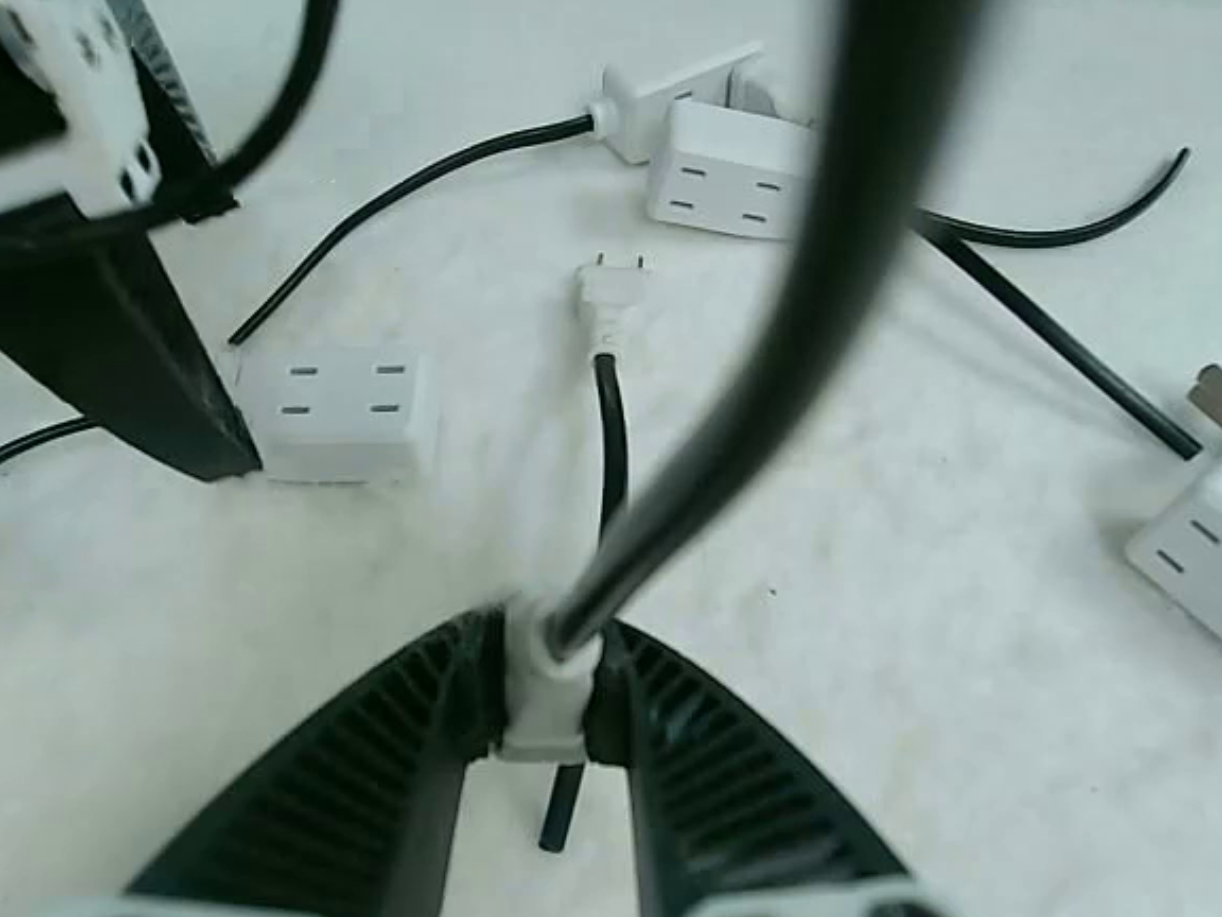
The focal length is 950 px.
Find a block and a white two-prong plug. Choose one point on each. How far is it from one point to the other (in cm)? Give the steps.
Block: at (329, 414), depth ≈ 22.3 cm
White two-prong plug: at (542, 712), depth ≈ 12.7 cm
Gap across the image ≈ 7.2 cm
Depth gap = 22.3 − 12.7 = 9.6 cm
Straight-line distance = √(gap across the image² + depth gap²) = √(7.2² + 9.6²) = 12.0 cm
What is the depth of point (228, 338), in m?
0.254
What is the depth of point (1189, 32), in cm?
32.8
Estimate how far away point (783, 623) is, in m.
0.220
